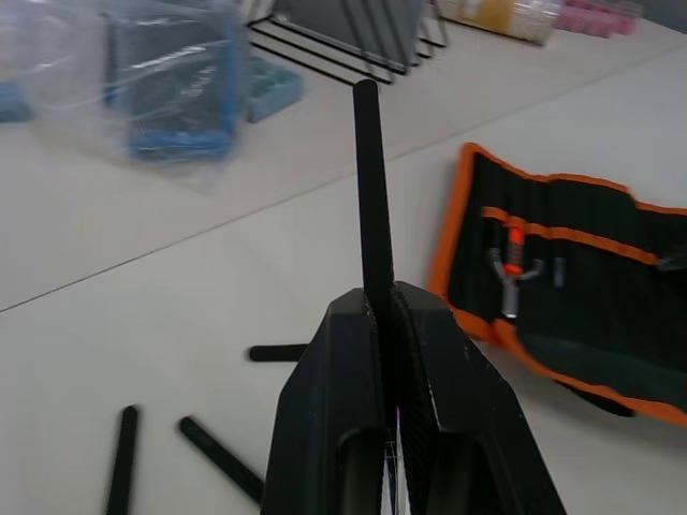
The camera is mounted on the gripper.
Operator: I want to know how far the surface at (324,358) is from the camera. (in millimetres) No need to be exact.
Robot: About 67 millimeters.
Operator: When you look at this photo, can you tell me which of the two, the surface at (582,283) or the surface at (398,311), is positioned farther away from the camera that took it?
Robot: The surface at (582,283).
Operator: What's the z-distance of the surface at (540,277) from the camera? (in millimetres) No need to be exact.
Robot: About 258 millimeters.
Operator: depth of the surface at (27,74)
(in millimetres) No need to be exact.
Robot: About 293 millimeters.
Operator: Find the distance between the surface at (27,74) and the surface at (557,334). (in millimetres) No need to be exact.
Robot: About 383 millimeters.
Operator: From this vantage point, how far off is the surface at (604,252)? (in millimetres) No need to be exact.
Robot: About 275 millimeters.
Operator: How much distance separates the camera from the surface at (557,334)? (in millimetres) No need to be exact.
Robot: About 230 millimeters.
Operator: distance from the surface at (540,277) to the surface at (582,283)? (in millimetres) No need to be exact.
Robot: About 26 millimeters.
